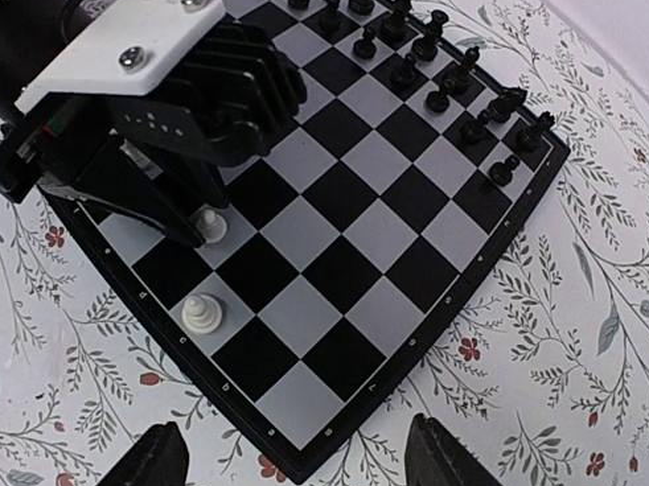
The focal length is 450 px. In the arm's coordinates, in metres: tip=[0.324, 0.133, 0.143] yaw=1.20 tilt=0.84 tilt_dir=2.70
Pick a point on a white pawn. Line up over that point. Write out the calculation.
White pawn: pixel (201, 309)
Spot straight below the gripper: (272, 416)
Error right in the image ≈ -0.035 m
Error up in the image ≈ 0.052 m
Image right, in the arm's axes = (cos(yaw), sin(yaw)) = (cos(1.20), sin(1.20)) = (0.362, 0.932)
Image up, in the arm's axes = (-sin(yaw), cos(yaw)) = (-0.932, 0.362)
Move = error right × image right + error up × image up = -0.035 × (0.362, 0.932) + 0.052 × (-0.932, 0.362) = (-0.061, -0.014) m
Target = tip + move = (0.324, 0.133) + (-0.061, -0.014) = (0.263, 0.119) m
Distance to move = √((-0.061)² + (-0.014)²) = 0.063 m
Lined up to begin with (within 0.02 m)? 0.063 ≥ 0.02, so no
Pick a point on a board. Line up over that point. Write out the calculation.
Board: pixel (372, 223)
Spot straight below the gripper: (272, 416)
Error right in the image ≈ 0.055 m
Error up in the image ≈ 0.101 m
Image right, in the arm's axes = (cos(yaw), sin(yaw)) = (cos(1.20), sin(1.20)) = (0.362, 0.932)
Image up, in the arm's axes = (-sin(yaw), cos(yaw)) = (-0.932, 0.362)
Move = error right × image right + error up × image up = 0.055 × (0.362, 0.932) + 0.101 × (-0.932, 0.362) = (-0.074, 0.088) m
Target = tip + move = (0.324, 0.133) + (-0.074, 0.088) = (0.250, 0.221) m
Distance to move = √((-0.074)² + 0.088²) = 0.115 m
Lined up to begin with (within 0.02 m)? 0.115 ≥ 0.02, so no
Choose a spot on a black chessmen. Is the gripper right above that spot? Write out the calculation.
Black chessmen: pixel (360, 4)
Spot straight below the gripper: (272, 416)
Error right in the image ≈ 0.064 m
Error up in the image ≈ 0.267 m
Image right, in the arm's axes = (cos(yaw), sin(yaw)) = (cos(1.20), sin(1.20)) = (0.362, 0.932)
Image up, in the arm's axes = (-sin(yaw), cos(yaw)) = (-0.932, 0.362)
Move = error right × image right + error up × image up = 0.064 × (0.362, 0.932) + 0.267 × (-0.932, 0.362) = (-0.226, 0.156) m
Target = tip + move = (0.324, 0.133) + (-0.226, 0.156) = (0.098, 0.289) m
Distance to move = √((-0.226)² + 0.156²) = 0.275 m
Lined up (within 0.02 m)? 0.275 ≥ 0.02, so no
